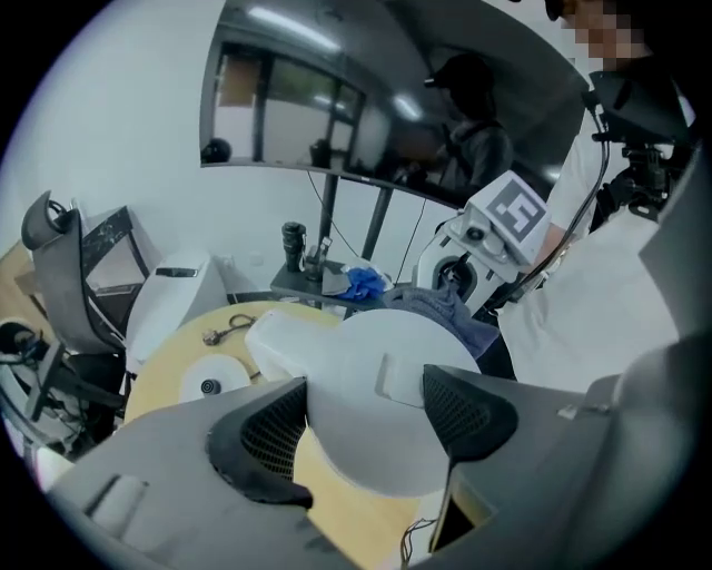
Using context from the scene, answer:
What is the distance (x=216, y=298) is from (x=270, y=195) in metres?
0.643

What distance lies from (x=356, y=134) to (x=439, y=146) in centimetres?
22.6

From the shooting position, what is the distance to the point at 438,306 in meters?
0.146

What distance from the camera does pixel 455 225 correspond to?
0.554 feet

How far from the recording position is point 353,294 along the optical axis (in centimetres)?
58.5

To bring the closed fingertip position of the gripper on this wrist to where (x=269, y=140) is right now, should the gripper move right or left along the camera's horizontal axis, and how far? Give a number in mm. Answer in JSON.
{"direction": "left", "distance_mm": 271}

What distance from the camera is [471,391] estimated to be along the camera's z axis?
0.220ft

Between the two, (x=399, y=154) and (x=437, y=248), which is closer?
(x=437, y=248)

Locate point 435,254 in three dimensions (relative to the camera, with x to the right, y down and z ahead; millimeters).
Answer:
(85, -35, 178)

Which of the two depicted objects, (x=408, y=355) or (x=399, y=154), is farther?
(x=399, y=154)

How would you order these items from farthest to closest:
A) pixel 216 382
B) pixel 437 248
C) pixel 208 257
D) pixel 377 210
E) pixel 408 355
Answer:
pixel 208 257
pixel 377 210
pixel 216 382
pixel 437 248
pixel 408 355

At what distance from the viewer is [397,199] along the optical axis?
1.013m

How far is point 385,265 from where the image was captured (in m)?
1.371

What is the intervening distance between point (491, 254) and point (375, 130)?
1.408 feet

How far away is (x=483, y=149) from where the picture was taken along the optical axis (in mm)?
332

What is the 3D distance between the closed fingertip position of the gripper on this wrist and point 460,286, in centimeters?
14.2

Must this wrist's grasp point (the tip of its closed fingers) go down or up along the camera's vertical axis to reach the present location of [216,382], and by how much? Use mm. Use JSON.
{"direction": "down", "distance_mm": 113}

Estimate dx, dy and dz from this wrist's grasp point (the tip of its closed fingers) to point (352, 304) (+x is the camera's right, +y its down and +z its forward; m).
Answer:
(-0.036, 0.013, 0.472)

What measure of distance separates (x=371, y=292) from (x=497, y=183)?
0.518 metres

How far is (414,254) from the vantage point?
1391 millimetres

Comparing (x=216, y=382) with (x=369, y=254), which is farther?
(x=369, y=254)

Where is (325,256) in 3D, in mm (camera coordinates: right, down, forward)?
(-130, -109, 617)

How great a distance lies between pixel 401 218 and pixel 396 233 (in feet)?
0.369

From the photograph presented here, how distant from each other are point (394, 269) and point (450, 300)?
1.306 m

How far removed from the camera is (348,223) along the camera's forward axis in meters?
1.018

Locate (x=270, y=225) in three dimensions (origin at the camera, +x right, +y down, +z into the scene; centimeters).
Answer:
(-50.5, -34.0, 85.5)

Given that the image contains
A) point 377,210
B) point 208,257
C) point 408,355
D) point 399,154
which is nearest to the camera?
point 408,355
